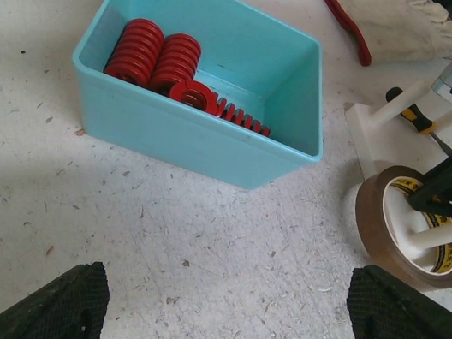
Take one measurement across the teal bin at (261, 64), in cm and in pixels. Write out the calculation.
Physical size ~ 14.1 cm
Opposite edges: (87, 28), (322, 145)
Size in pixels = sqrt((322 - 87)**2 + (145 - 28)**2) = 263 px
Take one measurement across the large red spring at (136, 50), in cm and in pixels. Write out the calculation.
Physical size ~ 2.8 cm
Opposite edges: (117, 43), (157, 58)
Size in pixels = sqrt((157 - 117)**2 + (58 - 43)**2) = 43 px
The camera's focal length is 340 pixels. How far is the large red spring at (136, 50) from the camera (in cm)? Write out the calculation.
Distance from the camera = focal length * physical size / size in pixels = 340 * 2.8 / 43 = 22.1 cm
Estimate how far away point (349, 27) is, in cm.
39.7
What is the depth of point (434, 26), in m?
0.468
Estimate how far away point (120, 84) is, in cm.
15.9
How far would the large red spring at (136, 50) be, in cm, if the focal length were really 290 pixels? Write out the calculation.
Distance from the camera = focal length * physical size / size in pixels = 290 * 2.8 / 43 = 18.9 cm
